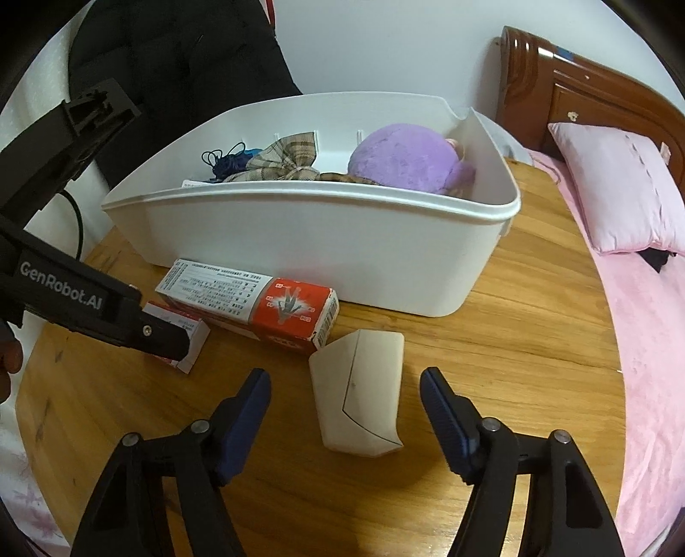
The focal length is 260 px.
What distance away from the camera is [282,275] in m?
0.153

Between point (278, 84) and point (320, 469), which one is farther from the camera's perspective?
point (278, 84)

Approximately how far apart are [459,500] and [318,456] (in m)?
0.074

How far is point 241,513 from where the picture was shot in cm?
9.5

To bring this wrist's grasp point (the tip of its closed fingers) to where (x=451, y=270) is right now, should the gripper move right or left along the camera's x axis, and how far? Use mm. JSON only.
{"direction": "right", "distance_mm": 46}

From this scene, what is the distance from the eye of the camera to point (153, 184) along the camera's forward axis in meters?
0.202

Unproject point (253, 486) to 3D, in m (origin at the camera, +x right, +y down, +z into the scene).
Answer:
(-0.048, 0.095, 0.105)

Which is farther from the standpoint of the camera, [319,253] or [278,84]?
[278,84]

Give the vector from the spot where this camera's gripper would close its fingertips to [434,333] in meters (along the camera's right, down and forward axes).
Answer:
(0.051, -0.017, 0.020)

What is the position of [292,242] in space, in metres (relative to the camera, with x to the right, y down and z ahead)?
(-0.026, -0.028, 0.125)

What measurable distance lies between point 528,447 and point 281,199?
0.131 meters

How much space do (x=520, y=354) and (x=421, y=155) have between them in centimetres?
14.8

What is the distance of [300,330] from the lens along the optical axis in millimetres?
129

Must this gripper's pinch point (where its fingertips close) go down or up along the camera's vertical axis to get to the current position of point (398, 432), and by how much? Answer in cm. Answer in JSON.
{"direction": "down", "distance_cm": 2.9}

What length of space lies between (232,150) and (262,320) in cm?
30.0

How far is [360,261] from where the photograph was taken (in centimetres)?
12.4

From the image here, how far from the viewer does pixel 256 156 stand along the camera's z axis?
7.96 inches

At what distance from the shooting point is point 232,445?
0.067 m

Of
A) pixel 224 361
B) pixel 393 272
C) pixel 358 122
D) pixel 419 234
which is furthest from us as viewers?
pixel 358 122

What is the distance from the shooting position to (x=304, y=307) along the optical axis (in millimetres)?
136

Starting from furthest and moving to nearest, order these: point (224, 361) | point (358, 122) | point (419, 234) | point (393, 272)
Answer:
point (358, 122) > point (224, 361) > point (393, 272) > point (419, 234)

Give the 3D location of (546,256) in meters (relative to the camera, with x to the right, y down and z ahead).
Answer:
(0.172, -0.038, 0.178)

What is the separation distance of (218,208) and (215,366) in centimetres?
9.5

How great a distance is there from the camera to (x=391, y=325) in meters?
0.154

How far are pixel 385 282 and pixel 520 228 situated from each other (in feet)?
0.553

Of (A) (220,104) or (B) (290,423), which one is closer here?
(B) (290,423)

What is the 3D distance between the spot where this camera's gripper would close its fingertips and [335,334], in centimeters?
3.0
